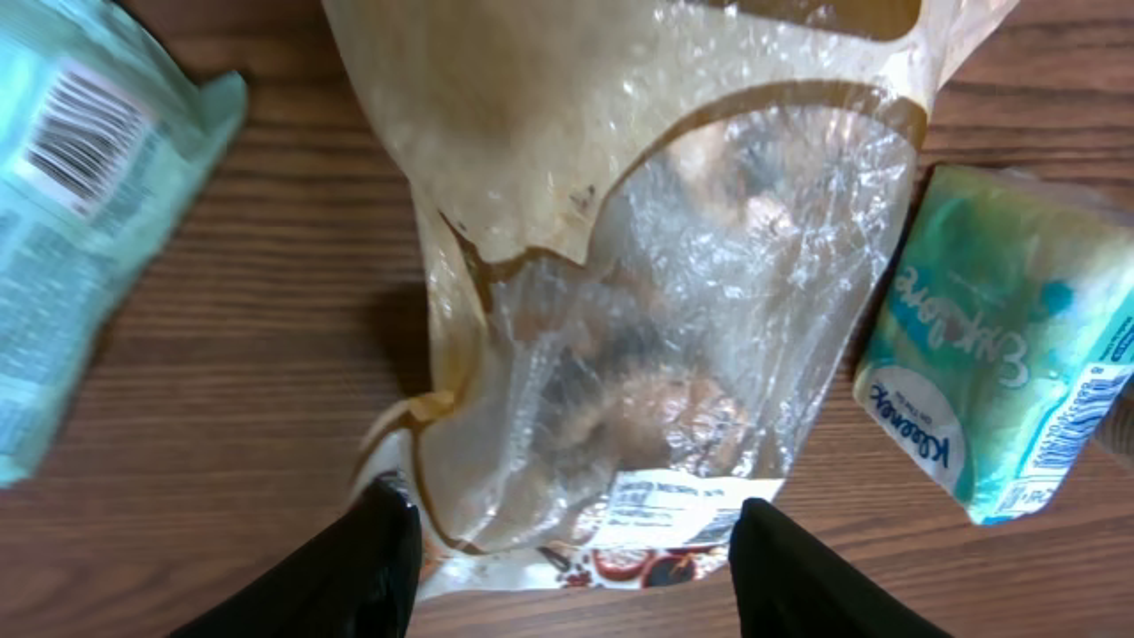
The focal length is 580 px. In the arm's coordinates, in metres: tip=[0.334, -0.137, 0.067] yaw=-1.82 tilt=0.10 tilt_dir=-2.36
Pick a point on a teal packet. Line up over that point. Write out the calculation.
Teal packet: pixel (998, 365)
Spot straight below the gripper: (549, 380)
Error right in the image ≈ 0.102 m
Error up in the image ≈ 0.005 m
Image right, in the arm's axes = (cos(yaw), sin(yaw)) = (cos(-1.82), sin(-1.82)) = (-0.247, -0.969)
Image up, in the arm's axes = (-sin(yaw), cos(yaw)) = (0.969, -0.247)
Move = error right · image right + error up · image up = 0.102 · (-0.247, -0.969) + 0.005 · (0.969, -0.247) = (-0.020, -0.100) m
Target = tip + move = (0.334, -0.137) + (-0.020, -0.100) = (0.314, -0.237) m
Distance to move = √((-0.020)² + (-0.100)²) = 0.102 m
Lined up to begin with (within 0.02 m)? 0.102 ≥ 0.02, so no
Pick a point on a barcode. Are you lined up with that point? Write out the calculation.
Barcode: pixel (93, 124)
Spot straight below the gripper: (549, 380)
Error right in the image ≈ -0.087 m
Error up in the image ≈ 0.054 m
Image right, in the arm's axes = (cos(yaw), sin(yaw)) = (cos(-1.82), sin(-1.82)) = (-0.247, -0.969)
Image up, in the arm's axes = (-sin(yaw), cos(yaw)) = (0.969, -0.247)
Move = error right · image right + error up · image up = -0.087 · (-0.247, -0.969) + 0.054 · (0.969, -0.247) = (0.074, 0.071) m
Target = tip + move = (0.334, -0.137) + (0.074, 0.071) = (0.408, -0.066) m
Distance to move = √(0.074² + 0.071²) = 0.103 m
Lined up (within 0.02 m)? 0.103 ≥ 0.02, so no
